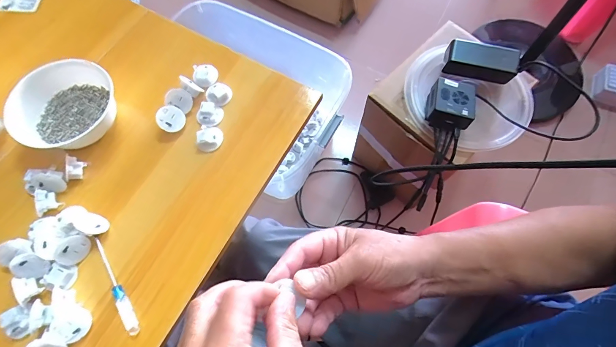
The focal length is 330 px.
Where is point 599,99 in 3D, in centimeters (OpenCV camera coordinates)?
(85.5, -21.8, 93.2)

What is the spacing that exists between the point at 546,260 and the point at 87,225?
0.47 m

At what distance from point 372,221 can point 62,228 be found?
0.66 meters

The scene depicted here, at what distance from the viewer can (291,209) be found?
0.90 m

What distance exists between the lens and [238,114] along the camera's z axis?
17.25 inches

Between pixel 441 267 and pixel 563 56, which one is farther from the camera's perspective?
pixel 563 56

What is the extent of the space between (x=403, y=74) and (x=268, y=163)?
1.291 ft

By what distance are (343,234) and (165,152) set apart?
256 mm

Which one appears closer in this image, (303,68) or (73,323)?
(73,323)

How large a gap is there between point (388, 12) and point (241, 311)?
5.017 feet

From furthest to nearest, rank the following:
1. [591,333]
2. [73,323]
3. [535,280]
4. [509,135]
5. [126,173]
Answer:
[509,135], [126,173], [73,323], [535,280], [591,333]

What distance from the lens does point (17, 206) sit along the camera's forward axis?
41.9cm

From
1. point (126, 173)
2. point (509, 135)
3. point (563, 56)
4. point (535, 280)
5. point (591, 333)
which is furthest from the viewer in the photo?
point (563, 56)

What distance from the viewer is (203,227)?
1.335 ft

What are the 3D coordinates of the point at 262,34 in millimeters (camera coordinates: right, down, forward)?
(-109, -334, 801)

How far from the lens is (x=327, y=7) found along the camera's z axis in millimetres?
993

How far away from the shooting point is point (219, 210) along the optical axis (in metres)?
0.41

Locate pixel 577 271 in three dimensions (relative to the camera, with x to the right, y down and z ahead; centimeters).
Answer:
(25.5, 9.3, 30.3)

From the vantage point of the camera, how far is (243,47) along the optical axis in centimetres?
85.9

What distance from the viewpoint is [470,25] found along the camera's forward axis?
1.40 meters

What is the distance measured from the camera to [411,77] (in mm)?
648

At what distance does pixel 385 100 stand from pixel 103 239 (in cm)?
51.1

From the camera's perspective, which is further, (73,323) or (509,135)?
(509,135)
